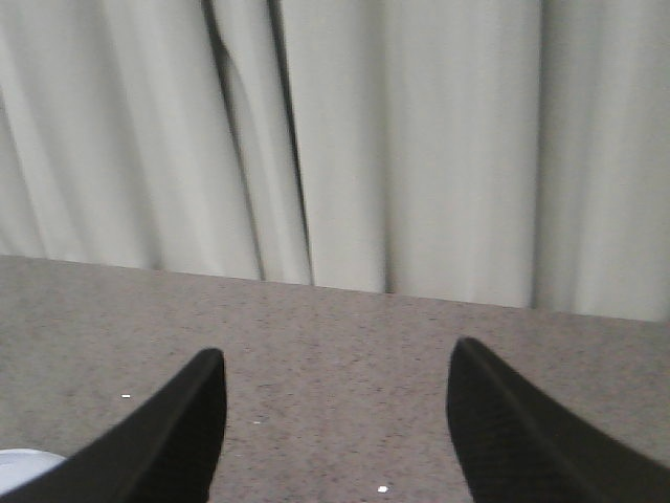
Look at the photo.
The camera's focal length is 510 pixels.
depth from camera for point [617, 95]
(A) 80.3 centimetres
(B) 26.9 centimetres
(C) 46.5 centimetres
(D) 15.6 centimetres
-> (C)
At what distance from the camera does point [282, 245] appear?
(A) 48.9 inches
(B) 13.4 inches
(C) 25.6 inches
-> (C)
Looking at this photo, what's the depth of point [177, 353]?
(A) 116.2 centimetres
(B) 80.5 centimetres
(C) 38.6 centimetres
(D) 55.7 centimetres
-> (D)
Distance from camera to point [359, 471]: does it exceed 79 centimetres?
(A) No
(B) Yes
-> (A)
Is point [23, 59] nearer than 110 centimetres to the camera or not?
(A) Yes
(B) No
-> (A)
